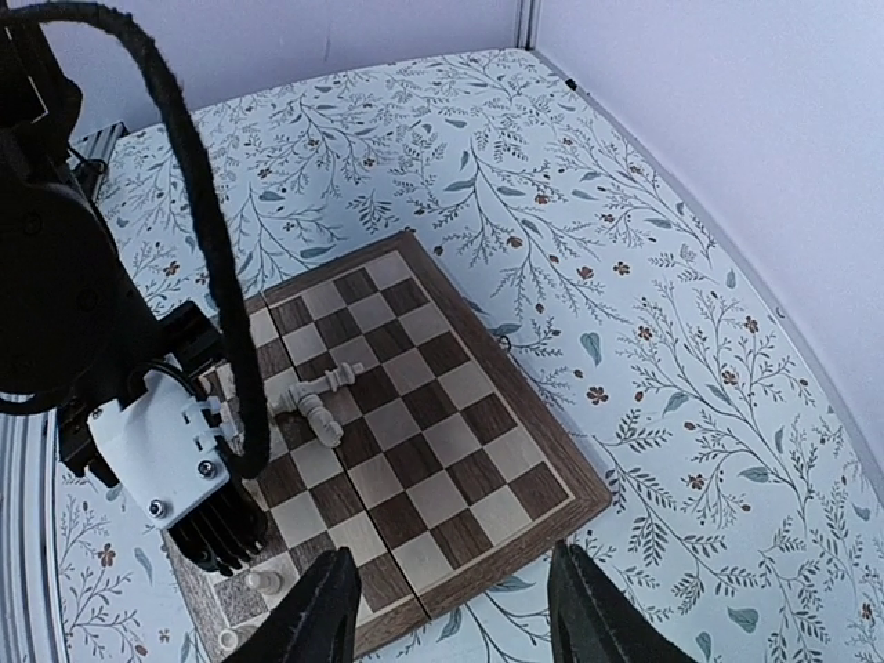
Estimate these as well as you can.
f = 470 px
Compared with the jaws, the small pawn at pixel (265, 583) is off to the left.
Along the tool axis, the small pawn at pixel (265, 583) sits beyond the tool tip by 0.099 m.
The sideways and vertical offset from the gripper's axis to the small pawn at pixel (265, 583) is 0.113 m to the left and 0.166 m down.
